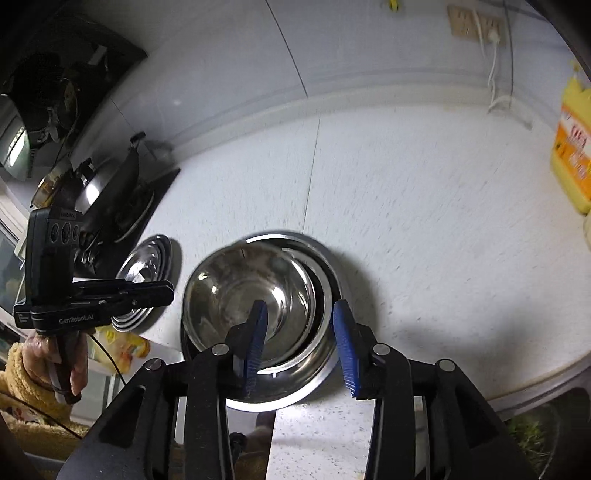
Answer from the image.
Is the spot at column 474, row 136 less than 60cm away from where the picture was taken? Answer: yes
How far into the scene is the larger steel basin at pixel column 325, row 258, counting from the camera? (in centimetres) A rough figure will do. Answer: approximately 23cm
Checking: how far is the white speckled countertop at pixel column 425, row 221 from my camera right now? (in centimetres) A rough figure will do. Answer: approximately 25cm
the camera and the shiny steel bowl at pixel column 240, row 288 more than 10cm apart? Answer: yes
